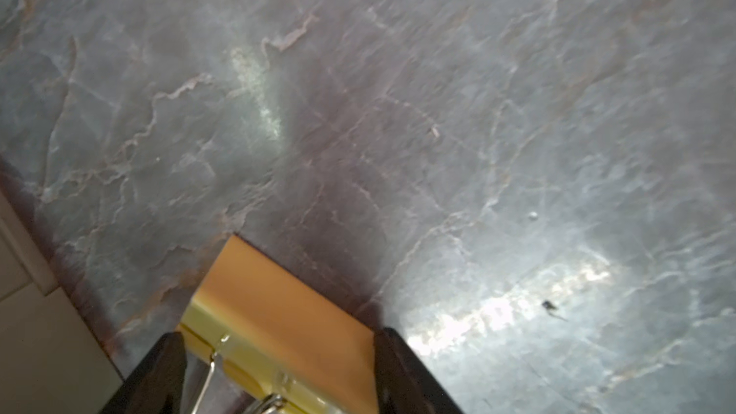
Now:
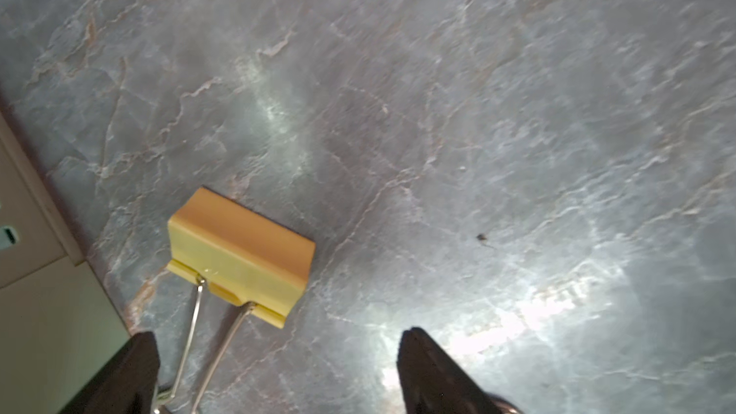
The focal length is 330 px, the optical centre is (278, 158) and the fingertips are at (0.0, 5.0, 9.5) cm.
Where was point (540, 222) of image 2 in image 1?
[626, 290]
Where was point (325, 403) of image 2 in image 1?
out of view
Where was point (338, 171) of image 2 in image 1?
[366, 210]
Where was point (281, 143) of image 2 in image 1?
[290, 169]
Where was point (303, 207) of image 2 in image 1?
[315, 255]
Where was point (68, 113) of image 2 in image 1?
out of view
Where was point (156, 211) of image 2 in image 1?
[117, 250]
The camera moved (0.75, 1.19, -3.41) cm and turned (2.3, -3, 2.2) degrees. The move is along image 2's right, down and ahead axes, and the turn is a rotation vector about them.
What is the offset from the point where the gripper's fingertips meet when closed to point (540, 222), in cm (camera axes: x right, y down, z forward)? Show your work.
In image 1: (626, 290)
Lens distortion: small
Without the rotation = (626, 290) rotated by (-2.3, 3, -2.2) degrees = (677, 299)
Parallax in x = 677 - 540 = 137 px
Pixels from centre = 677 - 278 = 399 px
Depth = (focal length * move right - pixels from centre * move ahead) / parallax = (330 * 0.75 - 399 * (-3.41)) / 137 = (247.5 - (-1360.59)) / 137 = 1608.09 / 137 = 11.7 cm
Right of the camera: about 9.3 cm
Down from the camera: about 2.1 cm
From the fingertips = (right, down, depth) - fingertips = (9.3, 2.1, 11.7) - (0.0, 5.0, 9.5) = (9.3, -2.9, 2.2) cm
If I closed now, would that point be between the fingertips? no
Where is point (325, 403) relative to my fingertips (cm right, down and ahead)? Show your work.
In image 1: out of view, so can't triangulate
Estimated depth: about 13.5 cm
Right of the camera: about 1.9 cm
Down from the camera: about 9.4 cm
From the fingertips = (right, down, depth) - fingertips = (1.9, 9.4, 13.5) - (0.0, 5.0, 9.5) = (1.9, 4.4, 4.0) cm
If I closed now, would that point be between the fingertips? no
